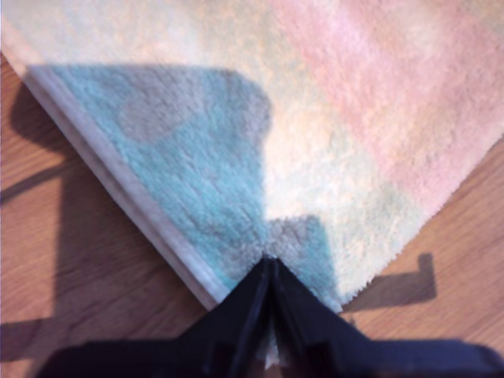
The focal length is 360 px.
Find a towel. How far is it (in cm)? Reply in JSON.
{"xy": [298, 131], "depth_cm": 12.8}
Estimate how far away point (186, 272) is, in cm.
11.3
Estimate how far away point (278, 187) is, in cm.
12.4
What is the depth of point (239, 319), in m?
0.088
